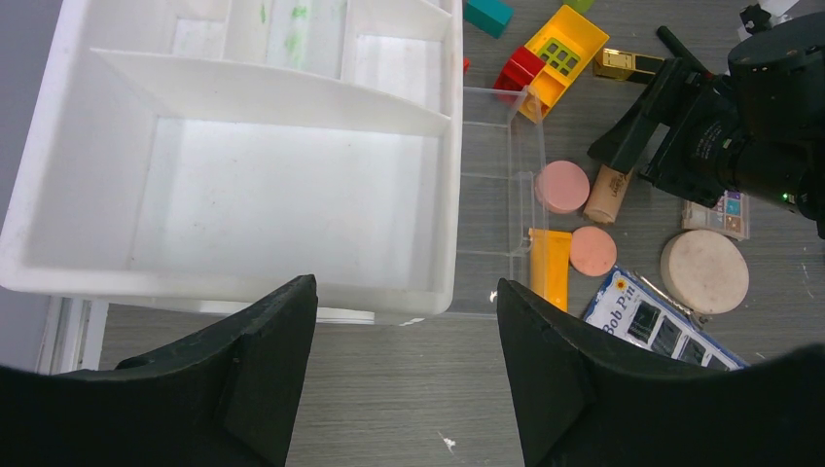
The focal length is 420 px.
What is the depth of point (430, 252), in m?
0.21
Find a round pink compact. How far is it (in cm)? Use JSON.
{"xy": [562, 184], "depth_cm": 44.1}
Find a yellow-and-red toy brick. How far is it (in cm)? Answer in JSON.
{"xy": [565, 44], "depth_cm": 49.1}
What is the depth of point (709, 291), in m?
0.43
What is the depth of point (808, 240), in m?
0.47
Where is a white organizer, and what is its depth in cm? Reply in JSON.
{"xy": [241, 162], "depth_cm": 21.8}
